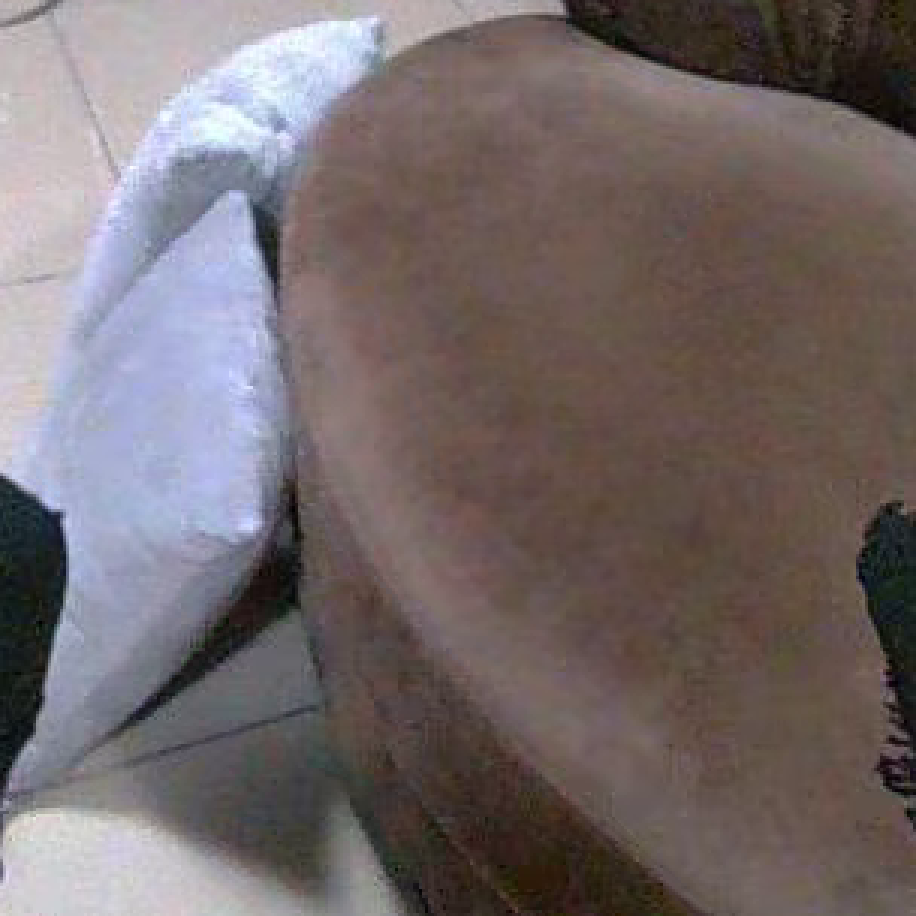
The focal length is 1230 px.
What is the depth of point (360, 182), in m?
0.755
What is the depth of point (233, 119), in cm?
84.1
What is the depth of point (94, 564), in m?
0.708
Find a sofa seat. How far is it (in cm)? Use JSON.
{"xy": [706, 492], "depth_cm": 58.0}
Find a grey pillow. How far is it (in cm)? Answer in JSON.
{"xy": [164, 387], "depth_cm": 70.6}
